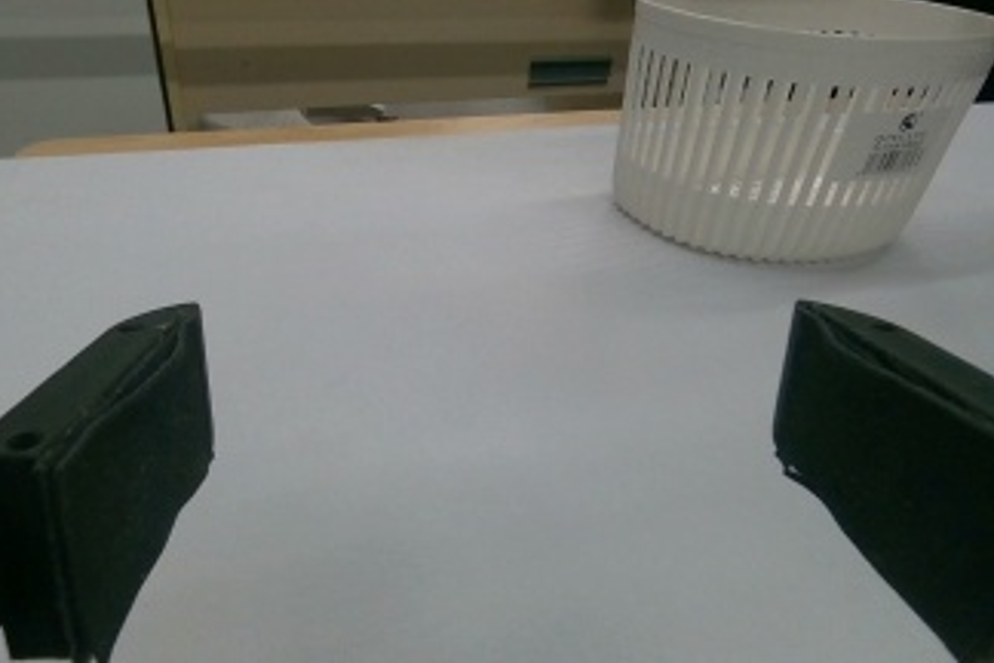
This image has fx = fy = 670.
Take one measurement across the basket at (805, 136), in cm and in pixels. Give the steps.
True span ≈ 14.9 cm
Edges: (636, 20), (930, 180)
Span in pixels = √((930 - 636)² + (180 - 20)²) = 335 px
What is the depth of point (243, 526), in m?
0.175
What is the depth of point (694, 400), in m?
0.223
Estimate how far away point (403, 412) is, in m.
0.214
